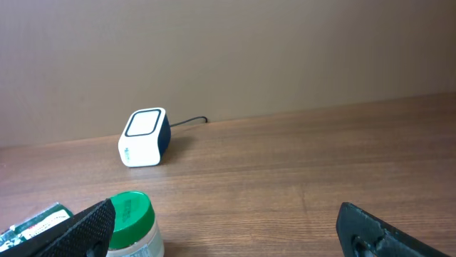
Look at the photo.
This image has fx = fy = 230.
1. Moving forward 680 mm along where it's aimed, does the hand stay short of the white-rimmed scanner? True or false?
False.
2. Estimate how far the white-rimmed scanner sits to the left or right of the gripper tips. (Unit: mm)
169 left
3. what correction lines the end effector up with the small round container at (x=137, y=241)? horizontal and vertical
(Unit: mm)
92 left; 134 down
4. Along the direction of approach, how far does the small round container lie ahead of the tips in mm?
94
